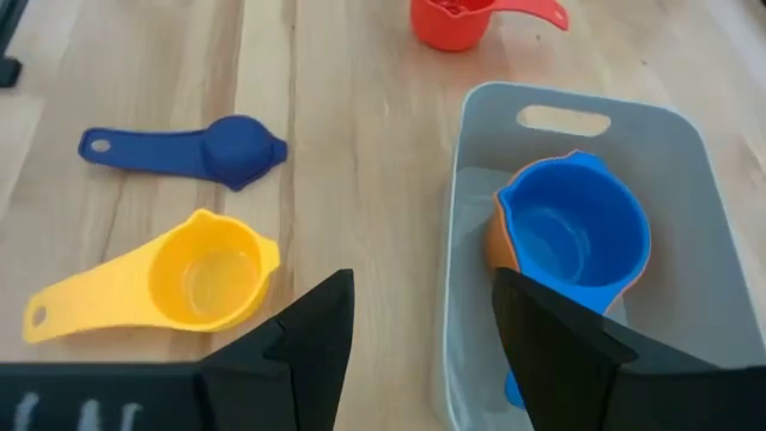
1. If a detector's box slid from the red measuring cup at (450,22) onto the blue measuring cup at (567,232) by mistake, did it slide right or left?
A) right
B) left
A
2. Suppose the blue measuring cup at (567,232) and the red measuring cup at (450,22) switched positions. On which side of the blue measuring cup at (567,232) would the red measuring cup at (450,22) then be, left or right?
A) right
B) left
A
